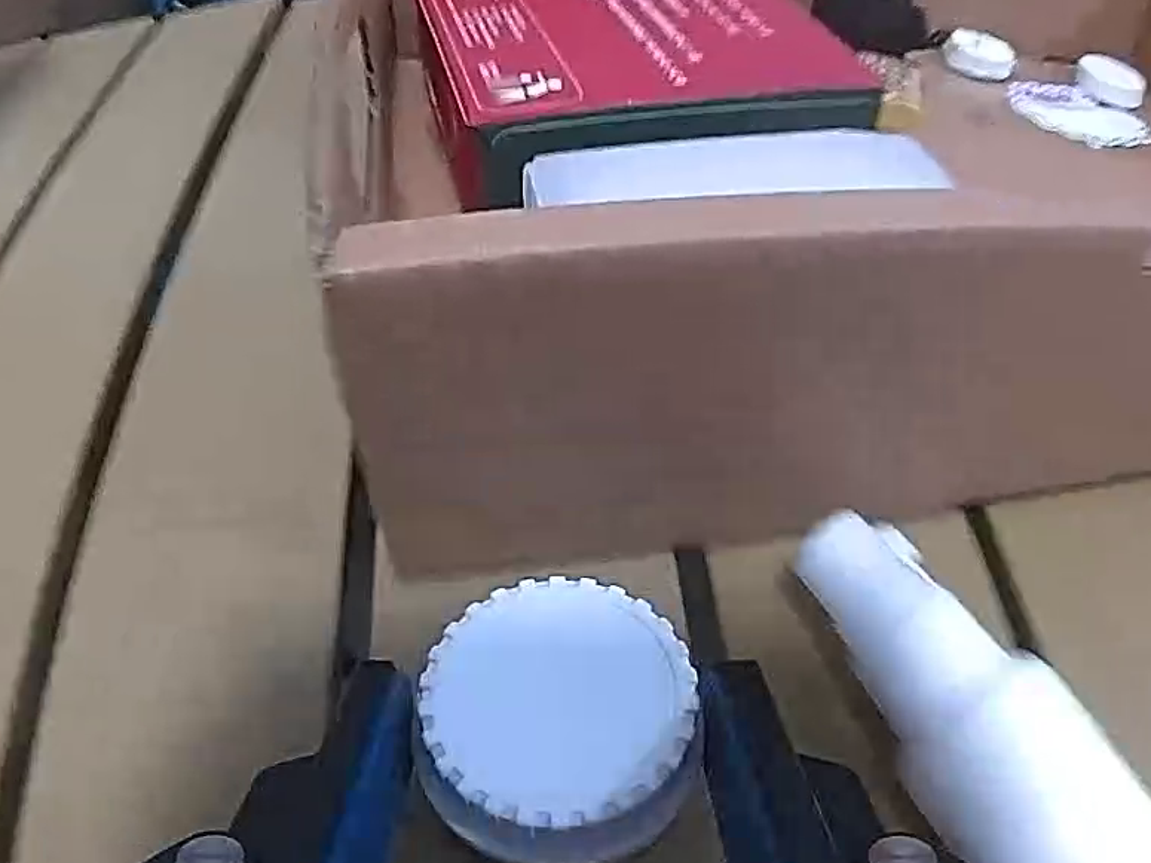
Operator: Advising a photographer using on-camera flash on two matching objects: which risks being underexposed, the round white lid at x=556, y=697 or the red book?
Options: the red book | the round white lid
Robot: the red book
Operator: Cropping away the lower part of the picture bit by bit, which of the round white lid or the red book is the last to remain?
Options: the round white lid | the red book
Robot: the red book
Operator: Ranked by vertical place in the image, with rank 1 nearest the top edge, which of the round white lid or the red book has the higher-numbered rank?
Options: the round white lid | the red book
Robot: the round white lid
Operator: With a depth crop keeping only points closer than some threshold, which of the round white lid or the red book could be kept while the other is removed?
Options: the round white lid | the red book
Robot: the round white lid
